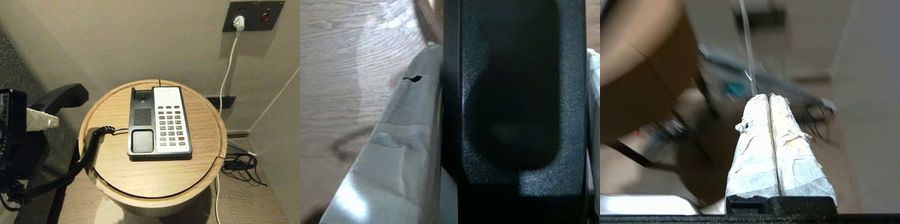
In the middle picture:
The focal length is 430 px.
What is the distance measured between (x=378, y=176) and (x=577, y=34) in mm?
53

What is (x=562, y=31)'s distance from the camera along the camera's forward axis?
92 millimetres

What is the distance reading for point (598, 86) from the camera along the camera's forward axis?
92mm

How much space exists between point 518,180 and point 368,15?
0.810 metres

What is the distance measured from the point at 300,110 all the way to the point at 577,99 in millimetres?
844

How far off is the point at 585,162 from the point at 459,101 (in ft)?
0.100

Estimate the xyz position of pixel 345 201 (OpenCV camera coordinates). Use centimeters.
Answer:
(-1.6, 1.4, 6.7)

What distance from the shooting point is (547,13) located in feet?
0.301

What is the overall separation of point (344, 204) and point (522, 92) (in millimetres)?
45

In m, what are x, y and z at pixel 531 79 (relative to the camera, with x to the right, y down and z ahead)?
(0.018, -0.007, 0.092)

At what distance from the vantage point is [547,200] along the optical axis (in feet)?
0.300

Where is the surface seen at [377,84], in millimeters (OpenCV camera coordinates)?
(-148, -58, 889)

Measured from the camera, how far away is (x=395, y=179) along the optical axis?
0.071m

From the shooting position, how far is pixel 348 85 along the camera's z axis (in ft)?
2.892

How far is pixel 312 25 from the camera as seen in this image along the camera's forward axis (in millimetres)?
850

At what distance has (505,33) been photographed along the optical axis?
0.092m

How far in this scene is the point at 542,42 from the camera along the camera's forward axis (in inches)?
3.62
